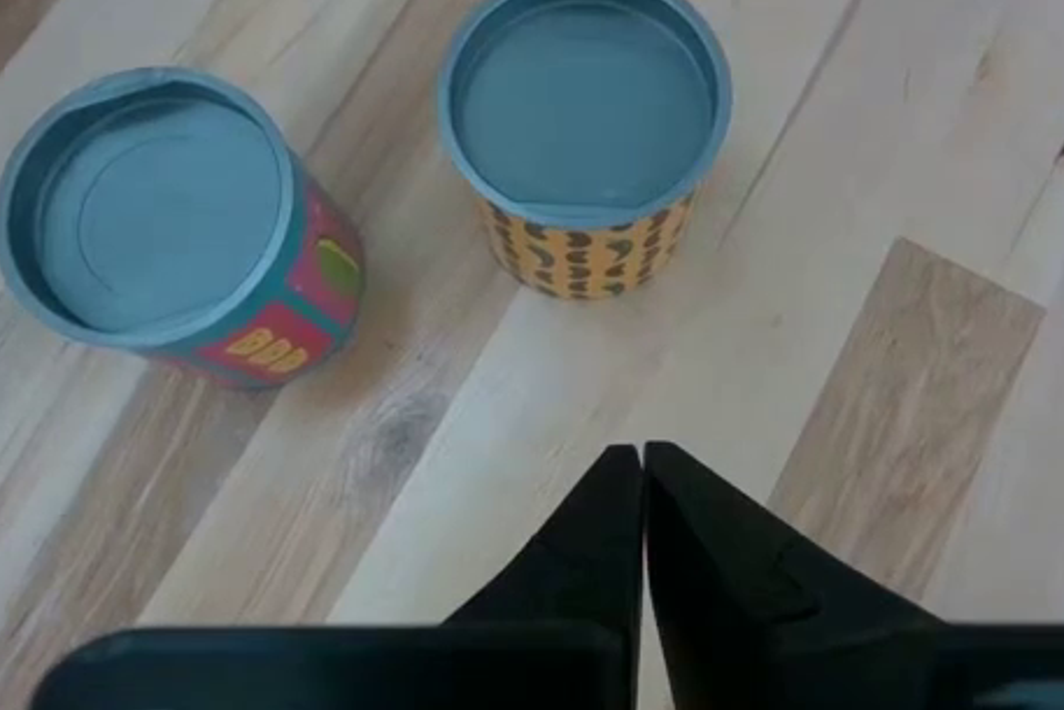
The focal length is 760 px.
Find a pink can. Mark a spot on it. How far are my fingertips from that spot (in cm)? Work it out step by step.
Where the fingertips would meet: at (640, 477), depth ~ 11.0 cm
Pink can: at (180, 233), depth ~ 16.7 cm
Ahead = object depth - fingertip depth = 16.7 - 11.0 = 5.7 cm
Right of the fingertips ~ -9.7 cm
Down from the fingertips ~ -4.4 cm
Distance = sqrt(ahead**2 + right**2 + down**2) = sqrt(5.7**2 + (-9.7)**2 + (-4.4)**2) = 12.1 cm
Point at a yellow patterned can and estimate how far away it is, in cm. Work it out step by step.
Position in the image: (587, 140)
Edge pixels: (470, 184), (725, 65)
Size in pixels = sqrt((725 - 470)**2 + (184 - 65)**2) = 281 px
True size ~ 6.2 cm
Distance from the camera = focal length * true size / size in pixels = 760 * 6.2 / 281 = 16.8 cm
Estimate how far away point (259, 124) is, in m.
0.167
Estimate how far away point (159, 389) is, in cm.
20.9
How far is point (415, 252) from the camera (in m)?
0.217
